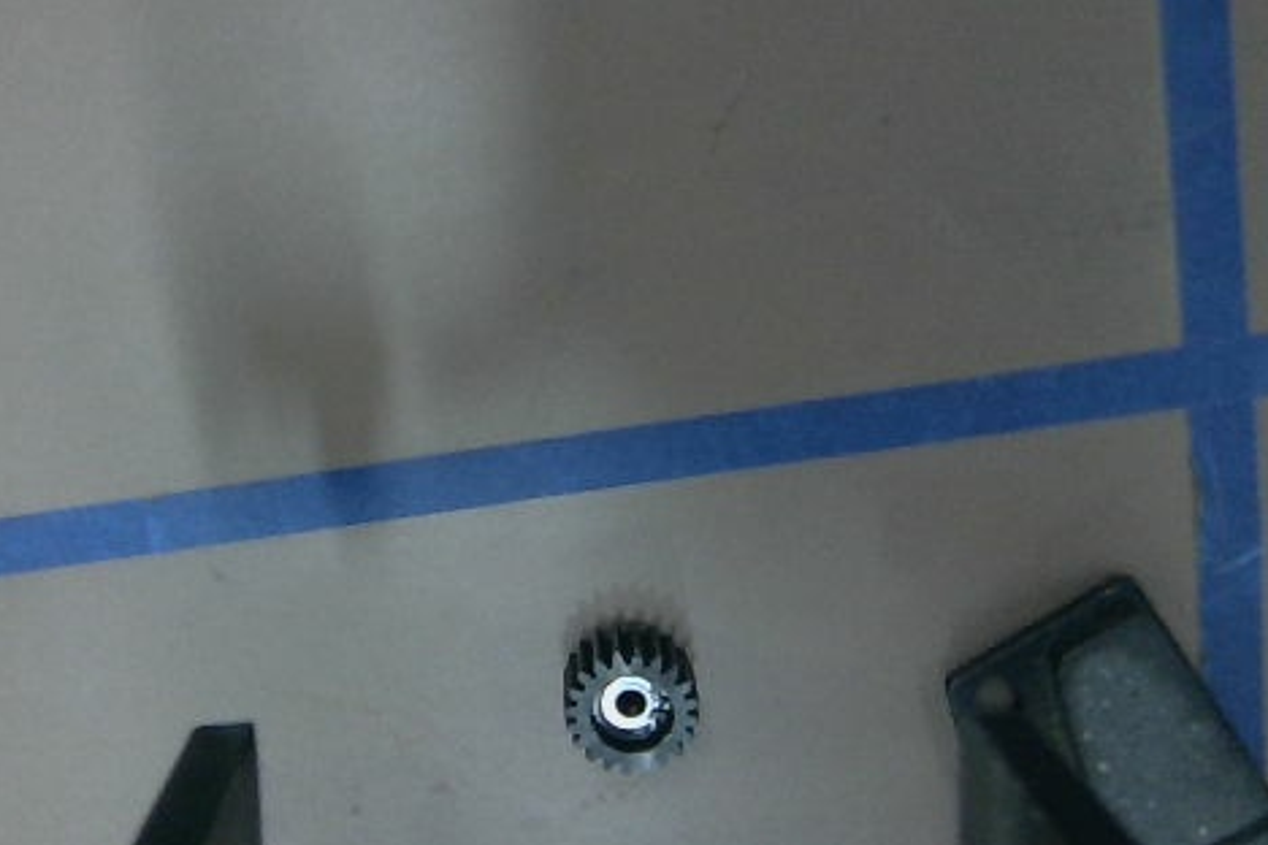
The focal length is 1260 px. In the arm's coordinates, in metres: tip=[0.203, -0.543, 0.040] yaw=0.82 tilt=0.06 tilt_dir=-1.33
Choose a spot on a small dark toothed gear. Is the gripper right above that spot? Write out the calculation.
Small dark toothed gear: at (627, 673)
Going straight down, the gripper lands at: (592, 607)
Gap right in the picture: about 0.005 m
Gap up in the picture: about -0.009 m
Picture right, in the arm's axes = (cos(yaw), sin(yaw)) = (cos(0.82), sin(0.82)) = (0.682, 0.731)
Picture up, in the arm's axes = (-sin(yaw), cos(yaw)) = (-0.731, 0.682)
Move = gap right * picture right + gap up * picture up = 0.005 * (0.682, 0.731) + (-0.009) * (-0.731, 0.682) = (0.010, -0.002) m
New position = tip + move = (0.203, -0.543) + (0.010, -0.002) = (0.213, -0.545) m
Length of the move = sqrt(0.010^2 + (-0.002)^2) = 0.010 m
Lined up (within 0.02 m)? 0.010 < 0.02, so yes
